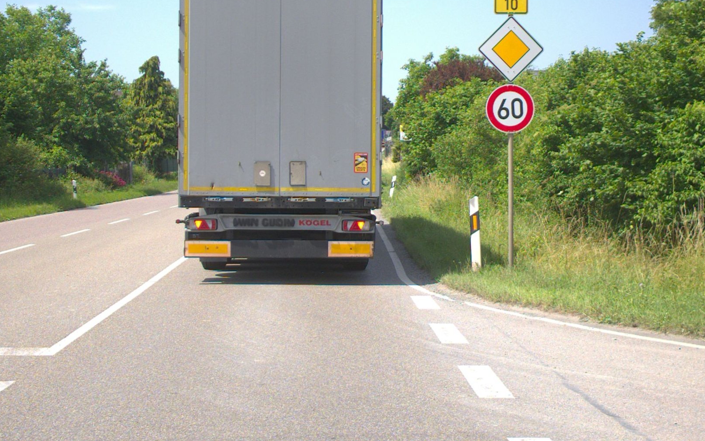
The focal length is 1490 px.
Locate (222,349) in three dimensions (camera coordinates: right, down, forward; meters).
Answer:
(-1.08, 1.06, 12.39)

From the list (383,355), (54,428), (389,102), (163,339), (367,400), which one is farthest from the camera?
(389,102)

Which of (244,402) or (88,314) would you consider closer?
(244,402)

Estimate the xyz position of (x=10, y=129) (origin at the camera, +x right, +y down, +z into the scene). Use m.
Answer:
(-11.30, -3.00, 48.98)

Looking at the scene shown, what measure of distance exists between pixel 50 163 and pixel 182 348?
141ft

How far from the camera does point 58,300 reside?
16605 millimetres

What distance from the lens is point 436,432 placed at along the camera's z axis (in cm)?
862

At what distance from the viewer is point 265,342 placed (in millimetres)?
12834

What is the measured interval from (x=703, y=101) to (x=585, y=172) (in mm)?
3851

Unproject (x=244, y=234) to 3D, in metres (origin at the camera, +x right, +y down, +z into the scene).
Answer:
(-1.35, 0.18, 18.63)

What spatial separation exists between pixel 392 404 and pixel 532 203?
83.0 ft

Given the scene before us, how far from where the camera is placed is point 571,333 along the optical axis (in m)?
13.7

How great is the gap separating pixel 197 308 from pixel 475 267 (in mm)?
4577

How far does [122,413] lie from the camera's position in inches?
361

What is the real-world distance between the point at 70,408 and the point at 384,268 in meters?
12.3

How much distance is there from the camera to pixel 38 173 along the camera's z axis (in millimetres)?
53956

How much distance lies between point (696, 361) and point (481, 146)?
1212 inches

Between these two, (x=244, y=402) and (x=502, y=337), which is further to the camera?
(x=502, y=337)

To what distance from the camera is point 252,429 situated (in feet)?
28.4

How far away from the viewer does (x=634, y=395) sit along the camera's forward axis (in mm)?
10106

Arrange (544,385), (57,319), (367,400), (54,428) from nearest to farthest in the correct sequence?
(54,428) < (367,400) < (544,385) < (57,319)

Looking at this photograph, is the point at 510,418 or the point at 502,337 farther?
the point at 502,337

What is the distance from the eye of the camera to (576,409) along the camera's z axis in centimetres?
946
